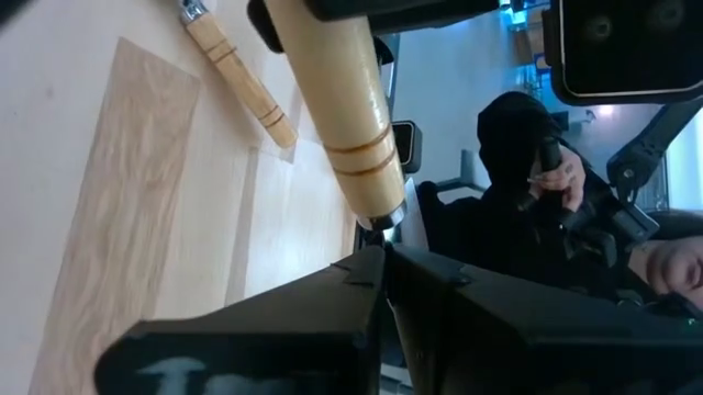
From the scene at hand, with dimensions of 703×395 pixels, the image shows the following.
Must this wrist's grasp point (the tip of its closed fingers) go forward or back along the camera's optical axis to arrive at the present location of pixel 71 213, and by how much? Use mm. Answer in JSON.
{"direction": "forward", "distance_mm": 48}

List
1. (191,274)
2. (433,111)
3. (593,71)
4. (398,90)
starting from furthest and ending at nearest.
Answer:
(433,111) > (398,90) > (191,274) > (593,71)

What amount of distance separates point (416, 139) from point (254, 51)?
17.4 cm

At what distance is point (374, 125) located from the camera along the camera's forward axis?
0.262 ft

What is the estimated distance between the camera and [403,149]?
34.5 centimetres

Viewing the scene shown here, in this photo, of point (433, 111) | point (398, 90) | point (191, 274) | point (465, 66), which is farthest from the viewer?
point (465, 66)

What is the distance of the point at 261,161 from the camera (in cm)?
25.2

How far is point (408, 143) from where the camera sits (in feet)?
1.128

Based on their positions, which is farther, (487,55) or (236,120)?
(487,55)

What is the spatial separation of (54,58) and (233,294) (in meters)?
0.153

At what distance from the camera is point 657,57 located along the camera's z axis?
0.102 m

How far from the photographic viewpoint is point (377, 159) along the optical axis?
0.282 ft

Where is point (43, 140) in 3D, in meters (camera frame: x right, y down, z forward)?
(-0.132, -0.026, 0.150)

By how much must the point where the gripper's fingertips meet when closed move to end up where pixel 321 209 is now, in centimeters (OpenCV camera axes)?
(-3.8, -1.2, 19.7)

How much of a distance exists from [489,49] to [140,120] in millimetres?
4772

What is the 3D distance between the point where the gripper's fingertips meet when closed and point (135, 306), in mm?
144

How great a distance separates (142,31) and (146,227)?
10.3 cm

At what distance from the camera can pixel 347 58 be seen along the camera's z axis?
6.9 cm

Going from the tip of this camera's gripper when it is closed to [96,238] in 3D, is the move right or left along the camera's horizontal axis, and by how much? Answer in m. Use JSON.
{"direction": "left", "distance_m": 0.131}

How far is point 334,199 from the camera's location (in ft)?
1.057

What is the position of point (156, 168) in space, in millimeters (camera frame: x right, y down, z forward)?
(-106, -18, 189)

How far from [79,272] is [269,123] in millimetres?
132

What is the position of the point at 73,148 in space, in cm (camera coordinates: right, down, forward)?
(-12.6, -2.4, 15.8)

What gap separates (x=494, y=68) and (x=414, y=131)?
188.28 inches

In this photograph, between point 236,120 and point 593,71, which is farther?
point 236,120

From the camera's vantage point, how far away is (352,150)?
0.273 feet

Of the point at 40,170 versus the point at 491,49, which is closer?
the point at 40,170
